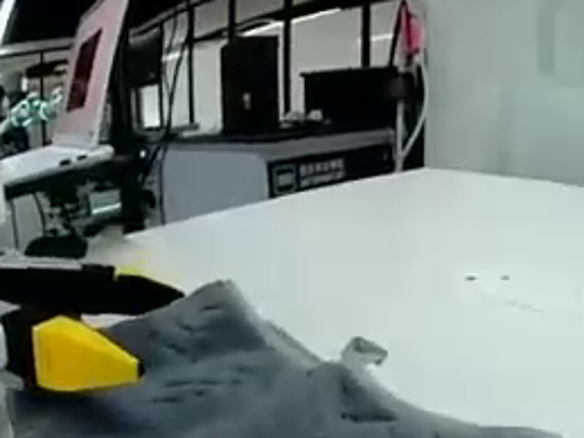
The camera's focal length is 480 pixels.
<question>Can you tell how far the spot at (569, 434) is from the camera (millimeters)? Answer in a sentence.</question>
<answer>The spot at (569, 434) appears at a camera distance of 195 mm.</answer>
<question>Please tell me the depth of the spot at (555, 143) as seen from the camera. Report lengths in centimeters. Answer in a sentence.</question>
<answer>The camera is separated from the spot at (555, 143) by 223.2 cm.</answer>
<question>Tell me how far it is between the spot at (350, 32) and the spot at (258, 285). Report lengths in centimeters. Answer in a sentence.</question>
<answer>Measured in 3D, the distance from the spot at (350, 32) to the spot at (258, 285) is 384.2 cm.</answer>
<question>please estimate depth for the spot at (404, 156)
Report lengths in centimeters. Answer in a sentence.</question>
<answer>The spot at (404, 156) is at a depth of 273.4 cm.</answer>
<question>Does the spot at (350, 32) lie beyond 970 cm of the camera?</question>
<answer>Nope.</answer>
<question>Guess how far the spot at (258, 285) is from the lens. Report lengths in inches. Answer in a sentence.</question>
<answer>The spot at (258, 285) has a depth from the camera of 17.8 in.</answer>
